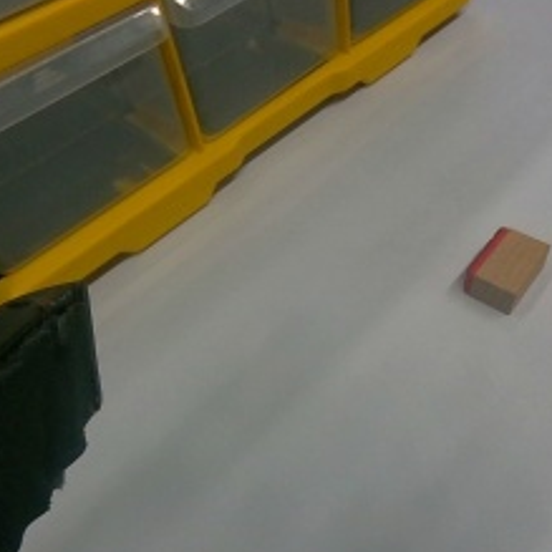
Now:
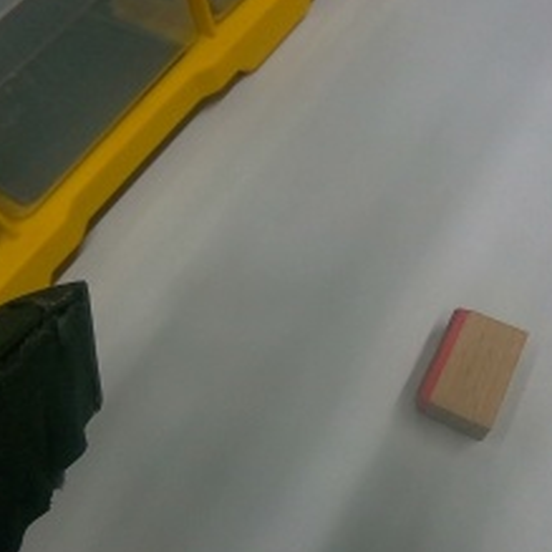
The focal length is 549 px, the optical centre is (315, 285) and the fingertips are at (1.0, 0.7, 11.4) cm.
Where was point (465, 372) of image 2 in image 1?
[503, 261]
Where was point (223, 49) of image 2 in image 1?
[353, 61]
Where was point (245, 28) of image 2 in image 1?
[370, 51]
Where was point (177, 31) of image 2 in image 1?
[323, 47]
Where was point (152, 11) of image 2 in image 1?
[307, 34]
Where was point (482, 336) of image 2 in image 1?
[517, 244]
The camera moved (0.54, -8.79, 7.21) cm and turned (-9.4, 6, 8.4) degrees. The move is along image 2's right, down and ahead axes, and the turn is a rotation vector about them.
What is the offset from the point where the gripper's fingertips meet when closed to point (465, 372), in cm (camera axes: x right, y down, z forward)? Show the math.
In image 1: (503, 261)
Lens distortion: small
With the camera's turn undone = (503, 261) rotated by (9.4, -6, -8.4) degrees = (433, 148)
Disparity in y = 148 - 372 = -224 px
Pixels from centre = 148 - 285 = -137 px
Depth = (focal length * move down - pixels from centre * move ahead) / disparity = (549 * (-8.79) - (-137) * 7.21) / (-224) = (-4825.71 - (-987.77)) / (-224) = -3837.94 / (-224) = 17.1 cm
Right of the camera = (x - centre x) * depth / focal length = (465 - 315) * 17.1 / 549 = 4.7 cm
Down from the camera = (y - centre y) * depth / focal length = (372 - 285) * 17.1 / 549 = 2.7 cm
Offset = (right, down, depth) - fingertips = (4.7, 2.7, 17.1) - (1.0, 0.7, 11.4) = (3.7, 2.0, 5.7) cm
Between the fingers? no
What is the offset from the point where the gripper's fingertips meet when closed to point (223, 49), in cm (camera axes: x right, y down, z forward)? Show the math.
In image 1: (353, 61)
Lens distortion: small
With the camera's turn undone = (353, 61) rotated by (9.4, -6, -8.4) degrees = (253, -52)
Disparity in y = -52 - 49 = -101 px
Pixels from centre = -52 - 285 = -337 px
Depth = (focal length * move down - pixels from centre * move ahead) / disparity = (549 * (-8.79) - (-337) * 7.21) / (-101) = (-4825.71 - (-2429.77)) / (-101) = -2395.94 / (-101) = 23.7 cm
Right of the camera = (x - centre x) * depth / focal length = (223 - 315) * 23.7 / 549 = -4.0 cm
Down from the camera = (y - centre y) * depth / focal length = (49 - 285) * 23.7 / 549 = -10.2 cm
Offset = (right, down, depth) - fingertips = (-4.0, -10.2, 23.7) - (1.0, 0.7, 11.4) = (-5.0, -10.9, 12.3) cm
Between the fingers? no
